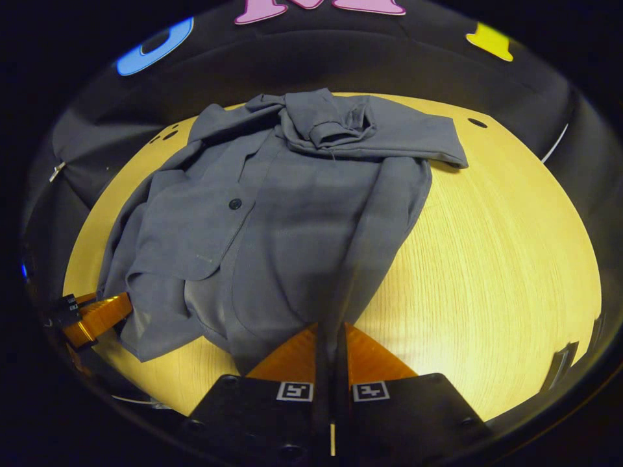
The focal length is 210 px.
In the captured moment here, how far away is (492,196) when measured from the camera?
19.3cm

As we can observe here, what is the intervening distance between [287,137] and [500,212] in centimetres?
30.1

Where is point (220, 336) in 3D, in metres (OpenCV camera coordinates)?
(-0.075, 0.092, 0.137)

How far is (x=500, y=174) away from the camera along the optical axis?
8.45 inches

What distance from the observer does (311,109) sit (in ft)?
0.81

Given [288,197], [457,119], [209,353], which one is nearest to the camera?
[209,353]

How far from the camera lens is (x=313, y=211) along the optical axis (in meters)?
0.20

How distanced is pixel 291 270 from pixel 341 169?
15.0 centimetres

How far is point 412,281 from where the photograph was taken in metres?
0.15

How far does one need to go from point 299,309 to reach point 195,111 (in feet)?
2.47

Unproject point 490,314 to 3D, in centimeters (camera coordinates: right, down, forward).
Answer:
(15.7, 8.1, 11.9)

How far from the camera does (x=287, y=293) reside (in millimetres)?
153

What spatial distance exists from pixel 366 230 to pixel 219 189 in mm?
177

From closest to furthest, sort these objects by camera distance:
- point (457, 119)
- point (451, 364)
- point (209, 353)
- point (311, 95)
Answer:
point (451, 364) → point (209, 353) → point (311, 95) → point (457, 119)

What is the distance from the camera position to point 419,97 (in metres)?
0.42

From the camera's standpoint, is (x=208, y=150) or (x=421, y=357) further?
(x=208, y=150)

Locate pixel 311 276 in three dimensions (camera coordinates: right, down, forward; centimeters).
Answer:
(0.0, 3.8, 16.0)

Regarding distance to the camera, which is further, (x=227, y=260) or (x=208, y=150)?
(x=208, y=150)

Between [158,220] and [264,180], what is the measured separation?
0.470 ft

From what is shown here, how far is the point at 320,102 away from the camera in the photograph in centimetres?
25.8

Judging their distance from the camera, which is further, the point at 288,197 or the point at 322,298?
the point at 288,197

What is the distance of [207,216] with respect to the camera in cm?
20.4

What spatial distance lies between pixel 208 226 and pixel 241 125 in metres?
0.22
